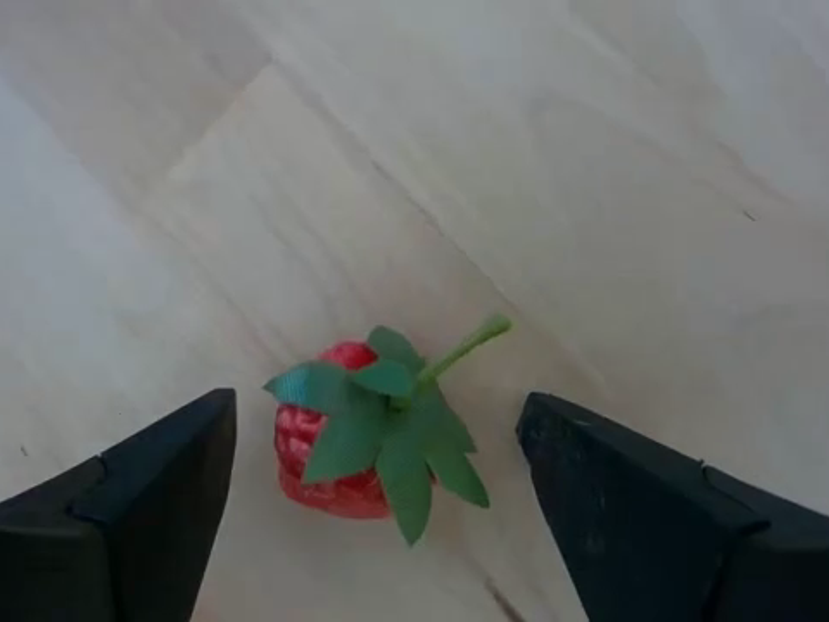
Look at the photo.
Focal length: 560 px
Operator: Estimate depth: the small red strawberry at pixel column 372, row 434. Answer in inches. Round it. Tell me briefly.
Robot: 4 in from the camera.
